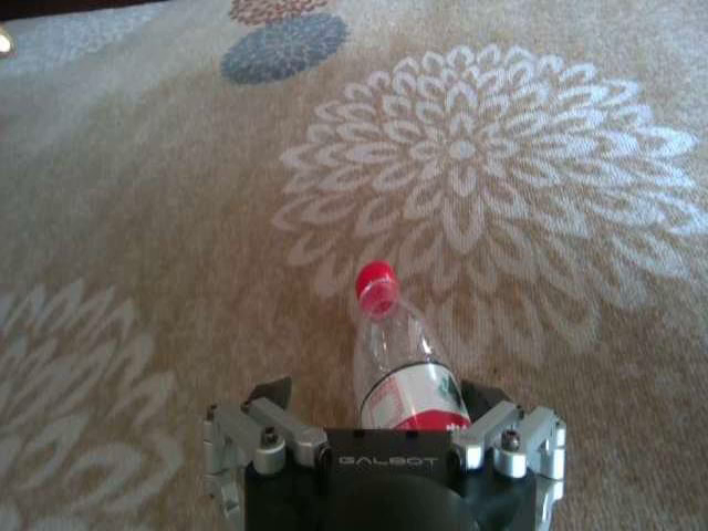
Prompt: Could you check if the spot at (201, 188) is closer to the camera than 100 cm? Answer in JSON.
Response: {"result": true}

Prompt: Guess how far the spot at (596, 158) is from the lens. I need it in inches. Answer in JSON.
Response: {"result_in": 14.7}

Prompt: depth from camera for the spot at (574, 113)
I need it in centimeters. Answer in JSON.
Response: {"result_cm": 42.2}

